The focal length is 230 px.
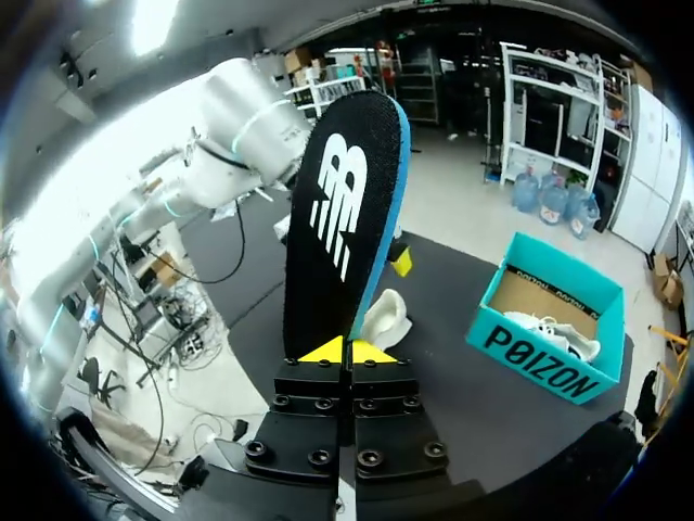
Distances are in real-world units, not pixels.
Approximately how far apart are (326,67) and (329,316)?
4.852 m

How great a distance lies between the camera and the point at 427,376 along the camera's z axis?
44.3 cm

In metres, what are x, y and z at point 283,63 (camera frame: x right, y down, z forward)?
(-1.486, -4.357, 3.677)

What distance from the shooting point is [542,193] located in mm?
1792

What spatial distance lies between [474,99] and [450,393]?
5.705 meters

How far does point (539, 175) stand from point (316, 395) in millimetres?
3195

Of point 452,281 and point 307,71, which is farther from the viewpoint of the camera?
point 307,71

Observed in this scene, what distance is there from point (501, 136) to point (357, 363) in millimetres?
3600

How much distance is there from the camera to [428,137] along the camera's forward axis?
13.403 feet

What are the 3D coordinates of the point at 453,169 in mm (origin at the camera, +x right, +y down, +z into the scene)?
(1466, -1209, 2828)

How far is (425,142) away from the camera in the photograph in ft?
12.630

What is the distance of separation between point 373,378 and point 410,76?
6.374 meters

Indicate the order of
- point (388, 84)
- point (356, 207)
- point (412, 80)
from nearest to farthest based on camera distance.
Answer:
point (356, 207) < point (388, 84) < point (412, 80)

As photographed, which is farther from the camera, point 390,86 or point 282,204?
point 390,86

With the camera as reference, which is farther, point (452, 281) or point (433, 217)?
point (433, 217)

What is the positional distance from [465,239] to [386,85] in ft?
8.907

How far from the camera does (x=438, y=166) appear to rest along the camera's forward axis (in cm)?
297.5

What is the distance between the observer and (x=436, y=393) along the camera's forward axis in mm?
408

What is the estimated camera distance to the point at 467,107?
3.975m

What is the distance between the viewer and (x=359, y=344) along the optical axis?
0.107 metres

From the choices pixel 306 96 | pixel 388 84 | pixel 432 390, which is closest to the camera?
pixel 432 390

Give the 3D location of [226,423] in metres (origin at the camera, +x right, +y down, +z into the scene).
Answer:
(-0.799, 1.088, 1.032)

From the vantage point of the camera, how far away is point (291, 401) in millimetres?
69
